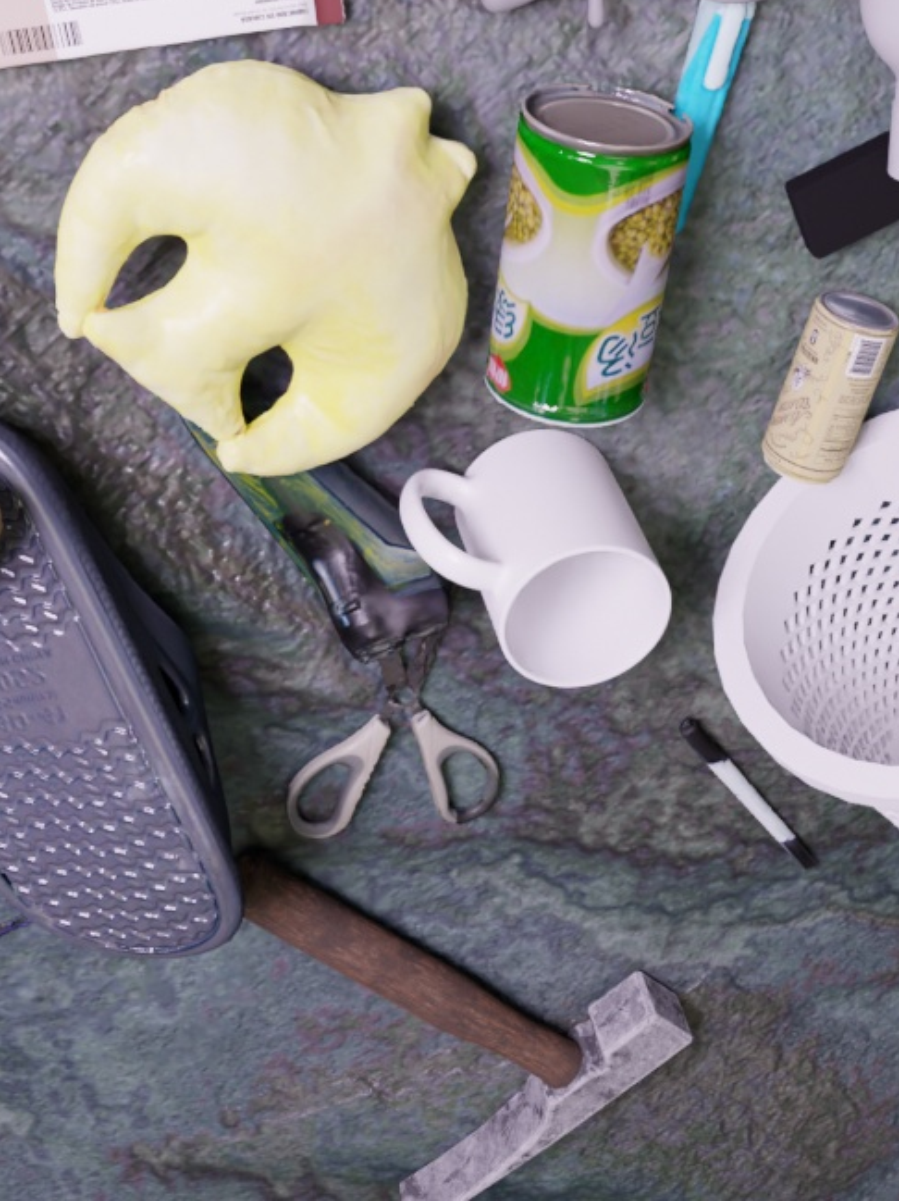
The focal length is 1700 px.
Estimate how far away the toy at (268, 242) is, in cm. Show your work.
Edge pixels: (53, 276), (466, 278)
Physical span parallel to the image plane ~ 15.5 cm
Apparent span = sqrt((466 - 53)**2 + (278 - 276)**2) = 413 px
Depth = focal length * physical span / apparent span = 1700 * 15.5 / 413 = 63.8 cm
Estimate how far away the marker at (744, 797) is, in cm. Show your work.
Edge pixels: (682, 719), (810, 867)
Physical span parallel to the image plane ~ 10.5 cm
Apparent span = sqrt((810 - 682)**2 + (867 - 719)**2) = 196 px
Depth = focal length * physical span / apparent span = 1700 * 10.5 / 196 = 91.1 cm
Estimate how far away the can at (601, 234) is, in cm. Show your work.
Edge pixels: (610, 87), (564, 427)
Physical span parallel to the image plane ~ 13.4 cm
Apparent span = sqrt((610 - 564)**2 + (427 - 87)**2) = 343 px
Depth = focal length * physical span / apparent span = 1700 * 13.4 / 343 = 66.4 cm
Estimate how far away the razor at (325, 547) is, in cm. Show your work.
Edge pixels: (241, 472), (374, 660)
Physical span parallel to the image plane ~ 9.6 cm
Apparent span = sqrt((374 - 241)**2 + (660 - 472)**2) = 230 px
Depth = focal length * physical span / apparent span = 1700 * 9.6 / 230 = 71.0 cm
